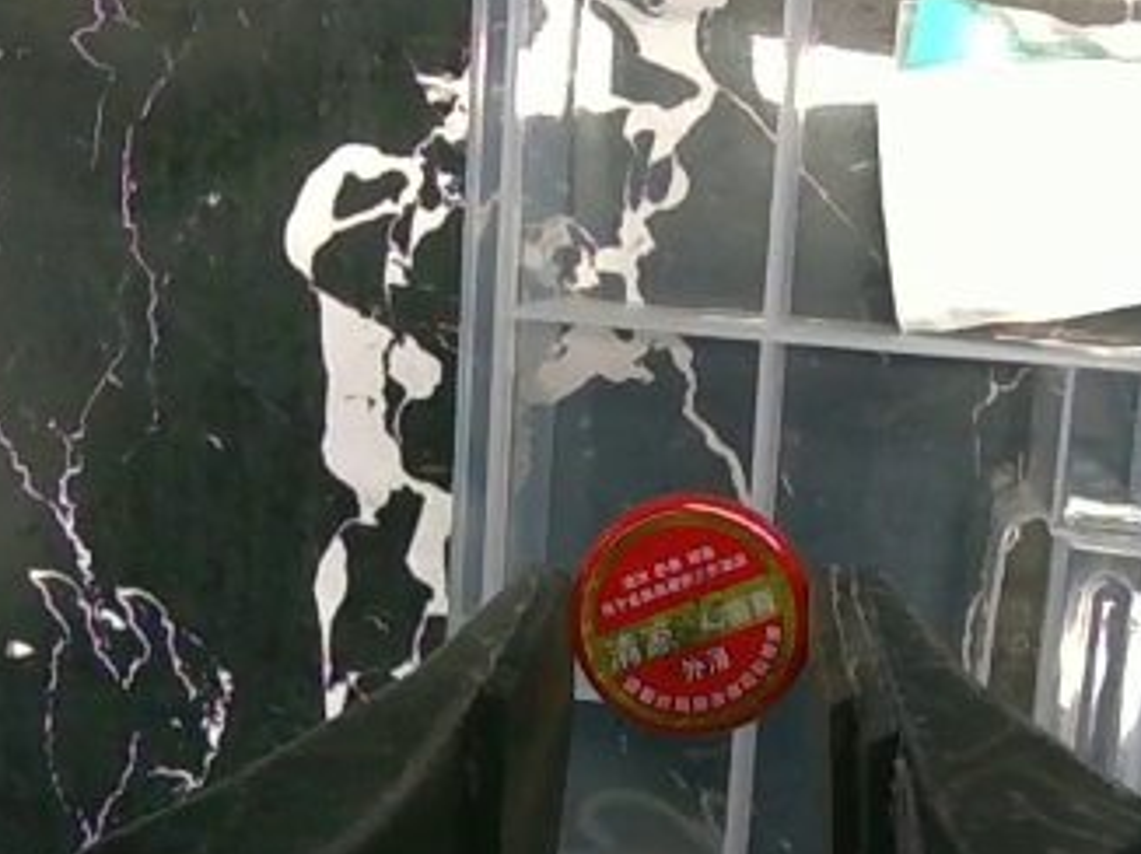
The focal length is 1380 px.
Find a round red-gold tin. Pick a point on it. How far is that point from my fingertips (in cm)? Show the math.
Where the fingertips would meet: at (693, 591), depth ≈ 14.9 cm
Round red-gold tin: at (691, 582), depth ≈ 14.9 cm
Ahead = object depth − fingertip depth = 14.9 − 14.9 = 0.0 cm
Right of the fingertips ≈ 0.0 cm
Down from the fingertips ≈ -0.1 cm
Distance = √(ahead² + right² + down²) = √(0.0² + 0.0² + (-0.1)²) = 0.1 cm
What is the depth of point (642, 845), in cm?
19.7
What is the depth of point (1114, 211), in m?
0.164
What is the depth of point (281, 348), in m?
0.191
